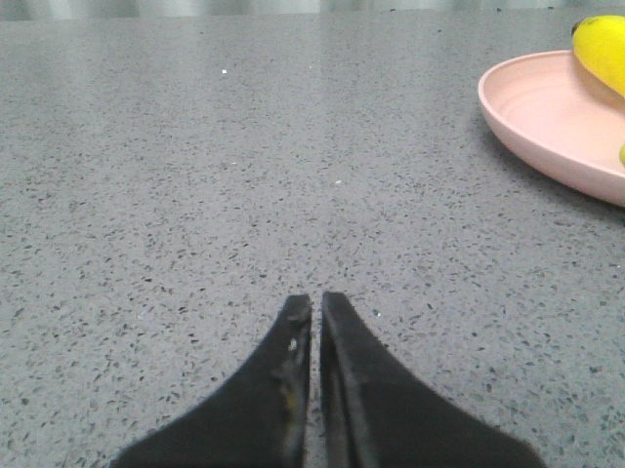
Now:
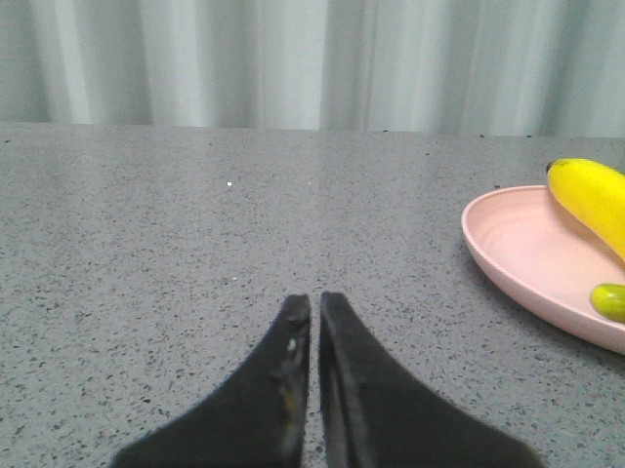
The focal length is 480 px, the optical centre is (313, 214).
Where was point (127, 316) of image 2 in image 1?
[123, 203]
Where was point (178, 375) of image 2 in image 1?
[180, 256]
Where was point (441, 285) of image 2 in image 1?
[455, 159]
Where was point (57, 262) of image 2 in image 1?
[46, 155]
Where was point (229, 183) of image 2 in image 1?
[224, 71]
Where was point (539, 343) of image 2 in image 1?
[560, 209]
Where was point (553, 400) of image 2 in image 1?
[574, 262]
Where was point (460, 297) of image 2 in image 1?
[475, 170]
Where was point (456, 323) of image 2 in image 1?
[471, 194]
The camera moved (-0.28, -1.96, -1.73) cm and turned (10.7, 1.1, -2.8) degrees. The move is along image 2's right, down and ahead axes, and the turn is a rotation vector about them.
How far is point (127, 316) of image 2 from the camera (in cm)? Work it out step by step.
In image 1: (123, 203)
Lens distortion: small
Without the rotation = (123, 203) rotated by (-10.7, -1.1, 2.8) degrees = (109, 284)
Parallax in y = 284 − 316 = -32 px
Pixels from centre = 284 − 214 = 70 px
Depth = (focal length × move down − pixels from centre × move ahead) ÷ parallax = (480 × (-1.96) − 70 × (-1.73)) ÷ (-32) = (-940.8 − (-121.1)) ÷ (-32) = -819.7 ÷ (-32) = 25.6 cm
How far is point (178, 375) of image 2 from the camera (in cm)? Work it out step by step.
In image 1: (180, 256)
Lens distortion: small
Without the rotation = (180, 256) rotated by (-10.7, -1.1, 2.8) degrees = (161, 342)
Parallax in y = 342 − 375 = -33 px
Pixels from centre = 342 − 214 = 128 px
Depth = (focal length × move down − pixels from centre × move ahead) ÷ parallax = (480 × (-1.96) − 128 × (-1.73)) ÷ (-33) = (-940.8 − (-221.44)) ÷ (-33) = -719.36 ÷ (-33) = 21.8 cm
